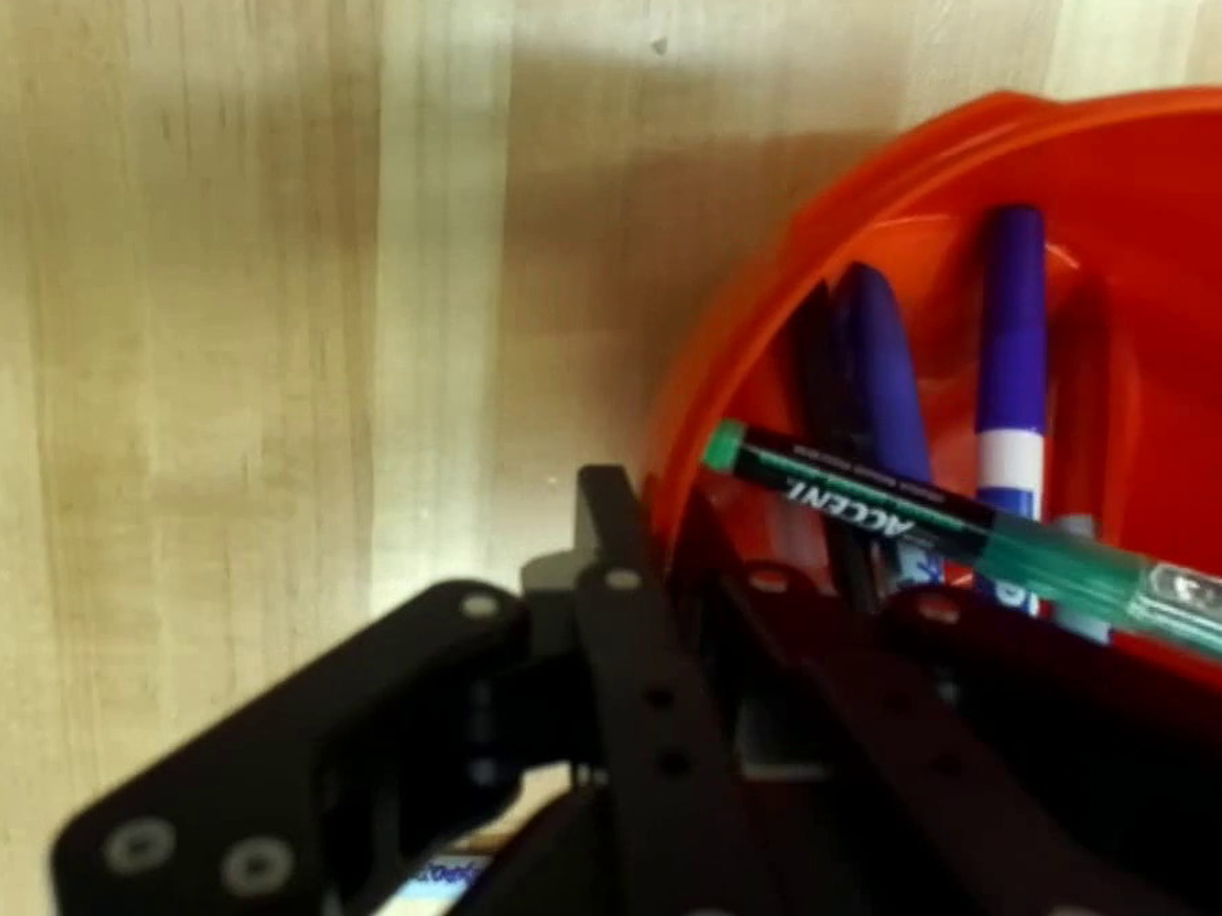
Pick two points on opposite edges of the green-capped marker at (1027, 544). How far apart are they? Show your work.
Physical size ≈ 1.1 cm
Edges: (1013, 585), (1036, 520)
Apparent size = √((1036 - 1013)² + (585 - 520)²) = 69 px
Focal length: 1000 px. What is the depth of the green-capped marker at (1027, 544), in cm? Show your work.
Distance = focal length · physical size / apparent size = 1000 · 1.1 / 69 = 15.9 cm
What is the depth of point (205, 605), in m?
0.24
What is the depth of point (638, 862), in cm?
7.3
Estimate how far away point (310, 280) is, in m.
0.22
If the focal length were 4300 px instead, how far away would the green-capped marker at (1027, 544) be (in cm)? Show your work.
Distance = focal length · physical size / apparent size = 4300 · 1.1 / 69 = 68.6 cm
